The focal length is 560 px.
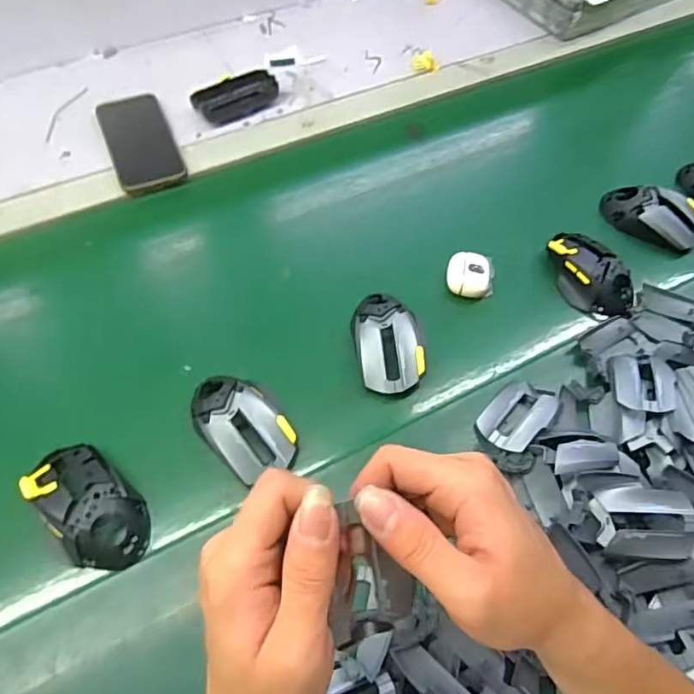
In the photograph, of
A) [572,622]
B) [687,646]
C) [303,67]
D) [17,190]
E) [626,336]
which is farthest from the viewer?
[303,67]

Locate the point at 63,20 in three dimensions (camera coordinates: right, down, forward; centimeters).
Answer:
(-44.5, -51.5, 94.1)

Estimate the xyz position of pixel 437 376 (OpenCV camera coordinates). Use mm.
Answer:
(91, 30, 551)

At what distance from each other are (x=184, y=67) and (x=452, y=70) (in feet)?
1.192

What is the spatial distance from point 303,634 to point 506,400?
0.355 m

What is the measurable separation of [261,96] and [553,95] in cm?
41.0

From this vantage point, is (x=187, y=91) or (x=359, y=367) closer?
(x=359, y=367)

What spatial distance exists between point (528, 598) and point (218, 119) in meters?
0.682

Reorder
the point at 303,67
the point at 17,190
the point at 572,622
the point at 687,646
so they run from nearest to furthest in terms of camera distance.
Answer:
the point at 572,622
the point at 687,646
the point at 17,190
the point at 303,67

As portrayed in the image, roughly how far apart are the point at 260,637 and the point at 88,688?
29.3 cm

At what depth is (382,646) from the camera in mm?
419

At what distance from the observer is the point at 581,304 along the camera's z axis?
594mm

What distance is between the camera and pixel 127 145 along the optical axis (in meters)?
0.706

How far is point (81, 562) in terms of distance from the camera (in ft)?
1.542

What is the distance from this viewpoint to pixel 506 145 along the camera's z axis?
74.4 cm

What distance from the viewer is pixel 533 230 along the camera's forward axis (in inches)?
27.13

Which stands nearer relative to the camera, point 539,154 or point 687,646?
point 687,646

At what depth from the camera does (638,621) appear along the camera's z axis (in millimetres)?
420

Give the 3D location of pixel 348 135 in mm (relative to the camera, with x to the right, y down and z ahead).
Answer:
(5, -269, 726)

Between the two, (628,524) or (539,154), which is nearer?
(628,524)

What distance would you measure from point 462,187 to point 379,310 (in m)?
0.255

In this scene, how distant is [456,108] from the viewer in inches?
29.72

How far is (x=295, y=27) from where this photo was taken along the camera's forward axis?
2.785 feet
